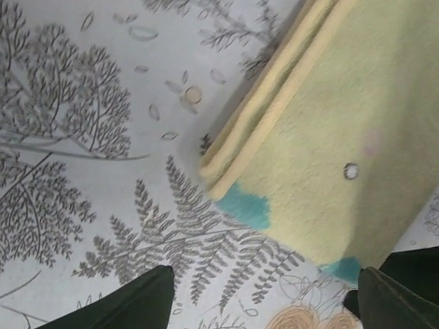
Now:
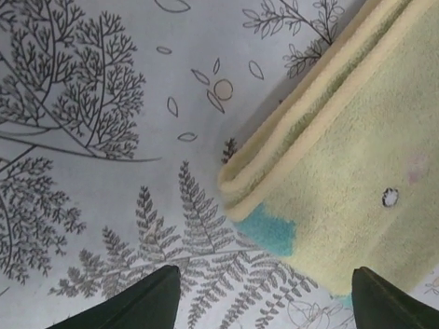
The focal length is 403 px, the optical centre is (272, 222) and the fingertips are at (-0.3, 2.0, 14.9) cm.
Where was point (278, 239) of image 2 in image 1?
[255, 213]
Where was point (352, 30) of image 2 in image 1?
[291, 35]
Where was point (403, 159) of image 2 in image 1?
[355, 137]
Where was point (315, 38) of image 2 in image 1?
[263, 46]
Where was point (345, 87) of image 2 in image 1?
[290, 80]
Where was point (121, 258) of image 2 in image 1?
[127, 242]
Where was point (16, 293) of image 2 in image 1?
[46, 275]
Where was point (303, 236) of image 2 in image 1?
[277, 209]
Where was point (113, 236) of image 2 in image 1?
[119, 223]
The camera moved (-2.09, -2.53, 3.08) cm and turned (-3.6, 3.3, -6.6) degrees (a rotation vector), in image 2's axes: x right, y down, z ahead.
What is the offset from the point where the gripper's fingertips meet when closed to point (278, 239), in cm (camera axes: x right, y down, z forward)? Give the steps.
Same point in image 1: (255, 213)
Lens distortion: small
With the camera's turn undone = (255, 213) rotated by (3.6, -3.3, 6.6) degrees = (234, 184)
Parallax in y = 184 − 239 = -55 px
Pixels from centre = 184 − 222 = -38 px
Depth = (focal length × move down − pixels from centre × move ahead) ÷ parallax = (403 × (-2.53) − (-38) × 3.08) ÷ (-55) = (-1019.59 − (-117.04)) ÷ (-55) = -902.55 ÷ (-55) = 16.4 cm
Right of the camera = (x − centre x) × depth ÷ focal length = (278 − 272) × 16.4 ÷ 403 = 0.2 cm
Down from the camera = (y − centre y) × depth ÷ focal length = (239 − 222) × 16.4 ÷ 403 = 0.7 cm
Offset = (right, down, depth) − fingertips = (0.2, 0.7, 16.4) − (-0.3, 2.0, 14.9) = (0.5, -1.3, 1.5) cm
Between the fingers? no
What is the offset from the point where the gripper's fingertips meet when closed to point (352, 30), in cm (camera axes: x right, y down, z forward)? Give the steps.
Same point in image 1: (291, 35)
Lens distortion: small
With the camera's turn undone = (291, 35) rotated by (3.6, -3.3, 6.6) degrees = (292, 6)
Parallax in x = 292 − 352 = -60 px
Pixels from centre = 292 − 272 = 20 px
Depth = (focal length × move right − pixels from centre × move ahead) ÷ parallax = (403 × (-2.09) − 20 × 3.08) ÷ (-60) = (-842.27 − 61.6) ÷ (-60) = -903.87 ÷ (-60) = 15.1 cm
Right of the camera = (x − centre x) × depth ÷ focal length = (352 − 272) × 15.1 ÷ 403 = 3.0 cm
Down from the camera = (y − centre y) × depth ÷ focal length = (30 − 222) × 15.1 ÷ 403 = -7.2 cm
Offset = (right, down, depth) − fingertips = (3.0, -7.2, 15.1) − (-0.3, 2.0, 14.9) = (3.3, -9.2, 0.2) cm
Between the fingers? no
